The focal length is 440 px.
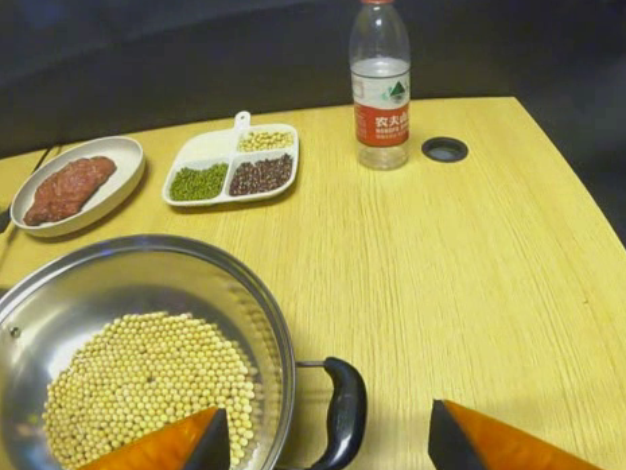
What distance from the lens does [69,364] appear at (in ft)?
1.06

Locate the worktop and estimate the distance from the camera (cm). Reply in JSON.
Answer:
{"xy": [504, 280], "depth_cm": 33.1}

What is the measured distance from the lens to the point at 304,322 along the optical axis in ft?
1.10

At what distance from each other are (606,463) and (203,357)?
310 millimetres

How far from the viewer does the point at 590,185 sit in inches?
23.86

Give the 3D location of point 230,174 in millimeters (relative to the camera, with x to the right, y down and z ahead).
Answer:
(-95, -80, 492)

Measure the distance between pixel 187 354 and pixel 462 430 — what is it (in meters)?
0.26

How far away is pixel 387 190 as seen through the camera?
1.459ft

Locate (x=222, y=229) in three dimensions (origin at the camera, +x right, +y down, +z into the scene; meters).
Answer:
(-0.093, -0.006, 0.440)

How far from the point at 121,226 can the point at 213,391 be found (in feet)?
0.90

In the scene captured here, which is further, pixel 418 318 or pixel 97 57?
pixel 97 57

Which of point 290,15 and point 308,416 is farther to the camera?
point 290,15

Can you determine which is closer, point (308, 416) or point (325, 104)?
point (308, 416)

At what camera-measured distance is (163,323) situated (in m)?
0.35

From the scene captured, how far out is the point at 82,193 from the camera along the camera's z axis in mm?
515

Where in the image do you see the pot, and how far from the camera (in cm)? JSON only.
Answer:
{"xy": [127, 368], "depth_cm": 31.9}

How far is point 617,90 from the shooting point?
50.5cm

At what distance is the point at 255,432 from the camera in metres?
0.26

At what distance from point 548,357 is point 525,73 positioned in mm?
470
